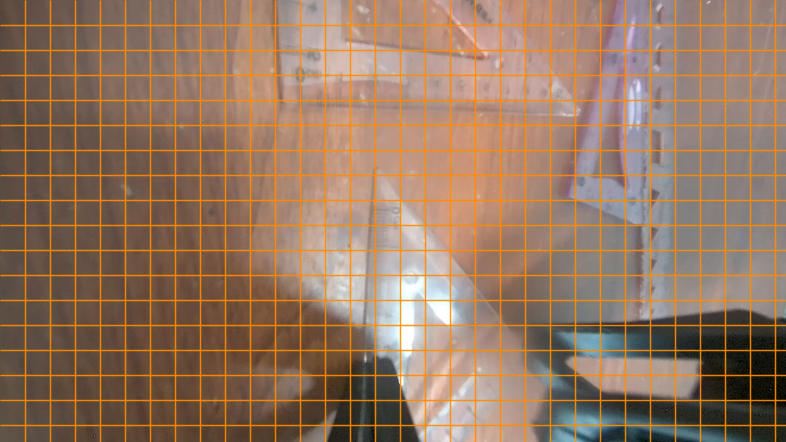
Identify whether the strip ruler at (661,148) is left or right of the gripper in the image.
right

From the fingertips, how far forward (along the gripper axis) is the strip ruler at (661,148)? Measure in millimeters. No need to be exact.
88 millimeters

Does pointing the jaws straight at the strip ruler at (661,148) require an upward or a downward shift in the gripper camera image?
up

